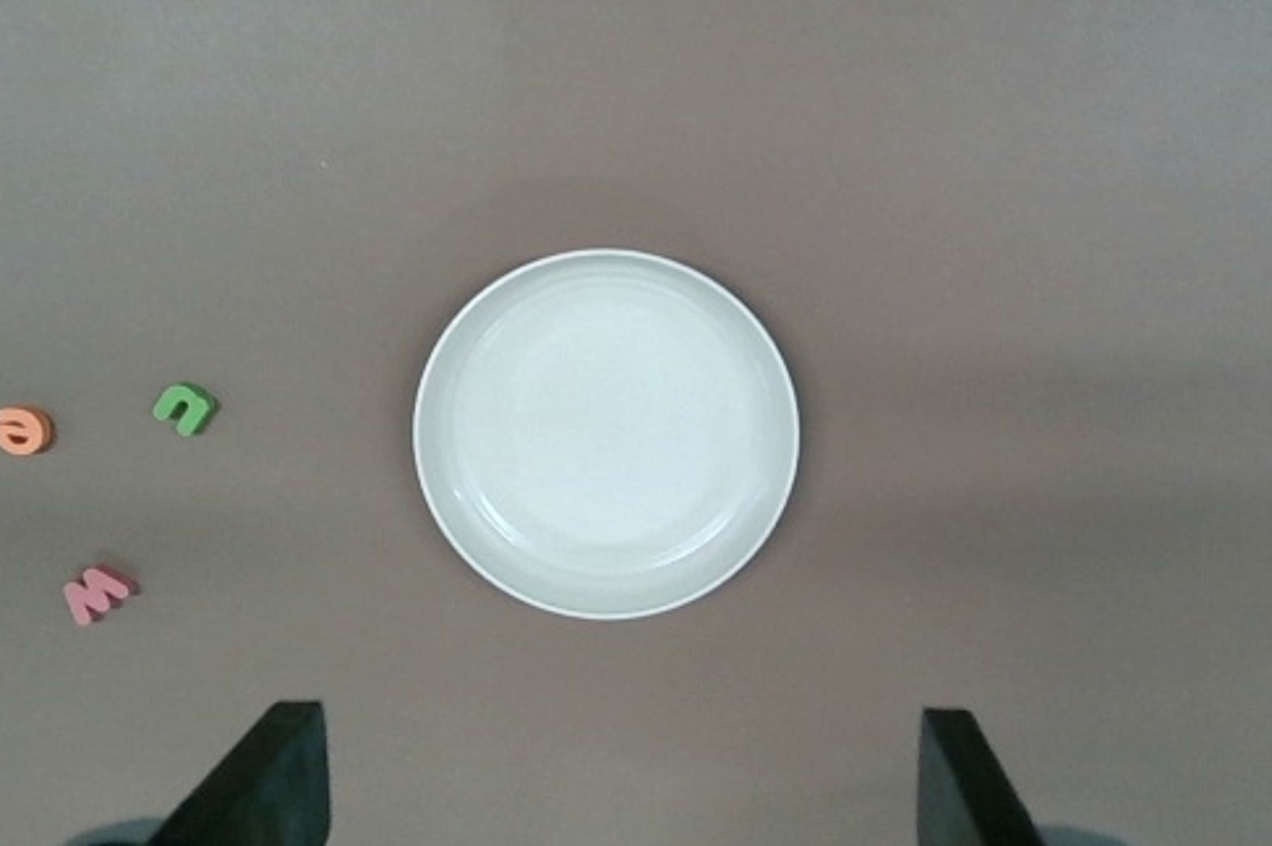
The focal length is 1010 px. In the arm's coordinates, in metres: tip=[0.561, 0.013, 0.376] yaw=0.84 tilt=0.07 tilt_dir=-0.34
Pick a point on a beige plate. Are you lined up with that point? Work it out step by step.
Beige plate: at (607, 434)
Going straight down, the gripper lands at: (651, 351)
Error right in the image ≈ -0.026 m
Error up in the image ≈ -0.045 m
Image right, in the arm's axes = (cos(yaw), sin(yaw)) = (cos(0.84), sin(0.84)) = (0.667, 0.745)
Image up, in the arm's axes = (-sin(yaw), cos(yaw)) = (-0.745, 0.667)
Move = error right · image right + error up · image up = -0.026 · (0.667, 0.745) + (-0.045) · (-0.745, 0.667) = (0.016, -0.049) m
Target = tip + move = (0.561, 0.013) + (0.016, -0.049) = (0.577, -0.036) m
Distance to move = √(0.016² + (-0.049)²) = 0.052 m
Lined up (within 0.02 m)? 0.052 ≥ 0.02, so no
